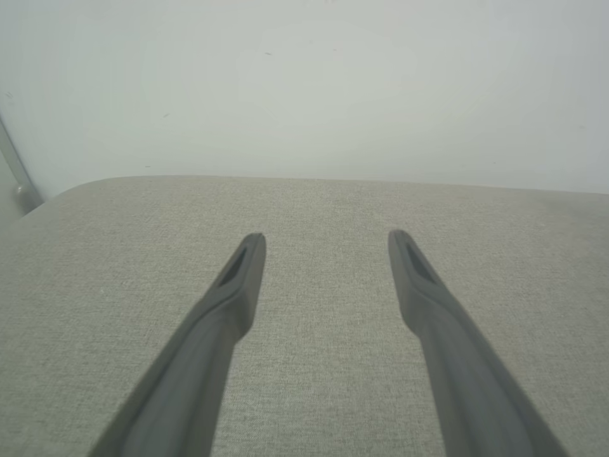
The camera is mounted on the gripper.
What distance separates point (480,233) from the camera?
~35 centimetres
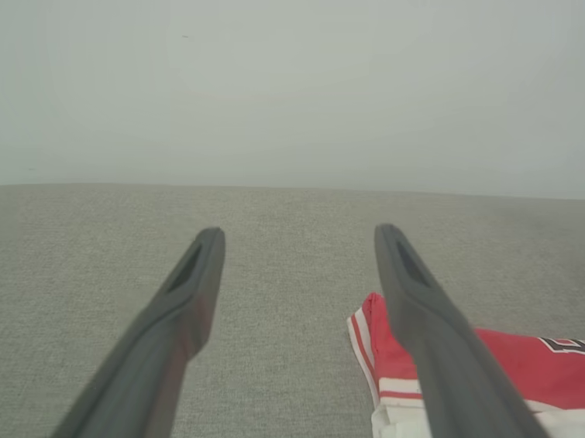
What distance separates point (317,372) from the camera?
~27 centimetres
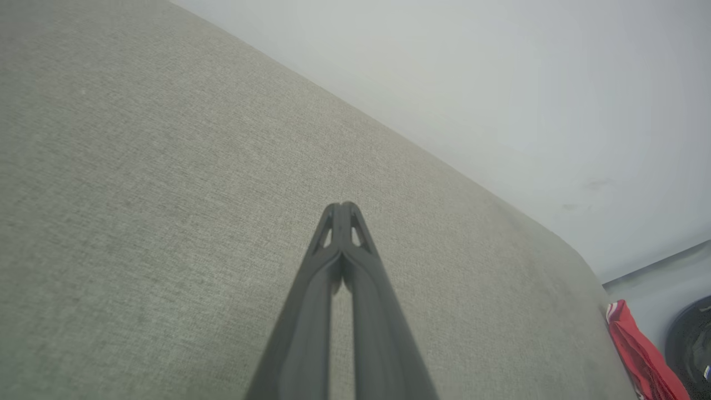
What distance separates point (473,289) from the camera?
~29 centimetres
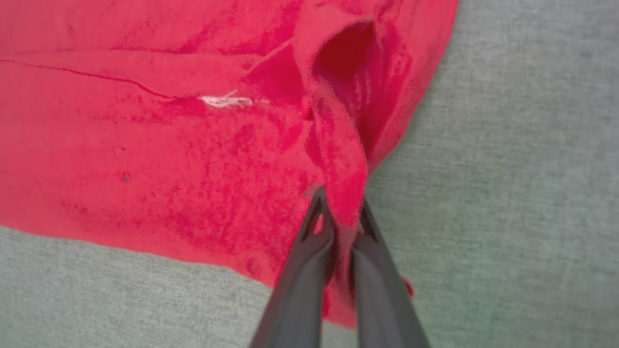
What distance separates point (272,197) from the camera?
~11 centimetres
